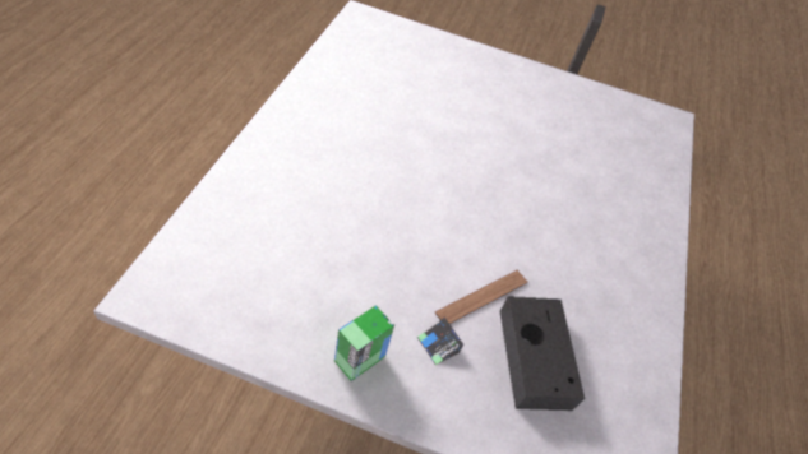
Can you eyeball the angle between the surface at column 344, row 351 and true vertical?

0 degrees

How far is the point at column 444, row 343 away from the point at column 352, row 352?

20 centimeters

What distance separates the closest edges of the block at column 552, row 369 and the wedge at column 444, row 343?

9 centimeters

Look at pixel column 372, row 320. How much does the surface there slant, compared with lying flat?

0 degrees

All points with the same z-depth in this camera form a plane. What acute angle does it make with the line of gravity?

49 degrees

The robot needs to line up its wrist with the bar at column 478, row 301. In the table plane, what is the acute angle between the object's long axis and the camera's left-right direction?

34 degrees

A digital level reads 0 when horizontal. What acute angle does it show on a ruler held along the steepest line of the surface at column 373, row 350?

90 degrees

